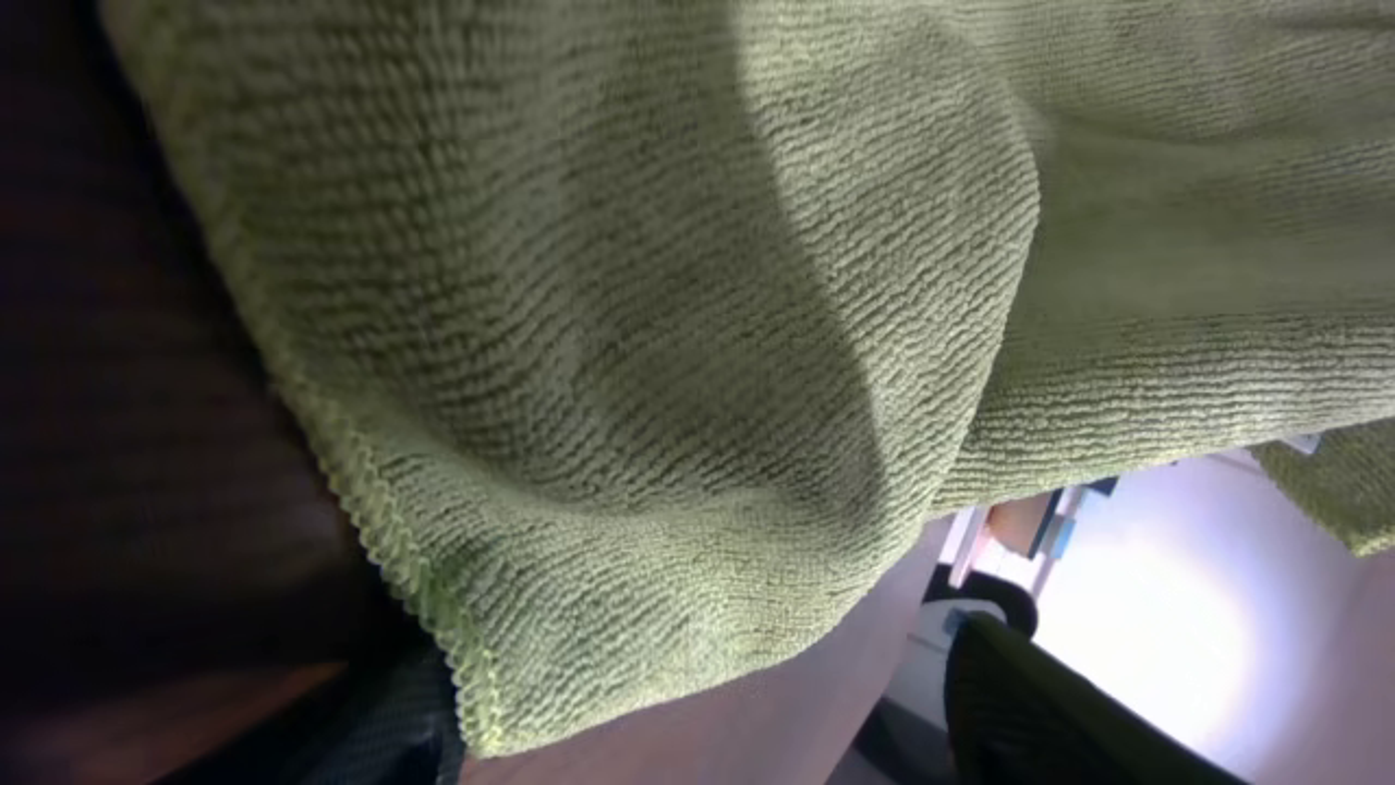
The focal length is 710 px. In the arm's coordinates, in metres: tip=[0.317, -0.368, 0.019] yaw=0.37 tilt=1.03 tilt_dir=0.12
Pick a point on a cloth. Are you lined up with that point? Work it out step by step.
Cloth: pixel (729, 282)
Where the gripper would land if lowered vertically: (671, 630)
Gap right in the image ≈ 0.028 m
Gap up in the image ≈ 0.037 m
Image right, in the arm's axes = (cos(yaw), sin(yaw)) = (cos(0.37), sin(0.37)) = (0.932, 0.362)
Image up, in the arm's axes = (-sin(yaw), cos(yaw)) = (-0.362, 0.932)
Move = gap right × image right + gap up × image up = 0.028 × (0.932, 0.362) + 0.037 × (-0.362, 0.932) = (0.013, 0.045) m
New position = tip + move = (0.317, -0.368) + (0.013, 0.045) = (0.330, -0.323) m
Distance to move = √(0.013² + 0.045²) = 0.047 m
Lined up (within 0.02 m)? 0.047 ≥ 0.02, so no
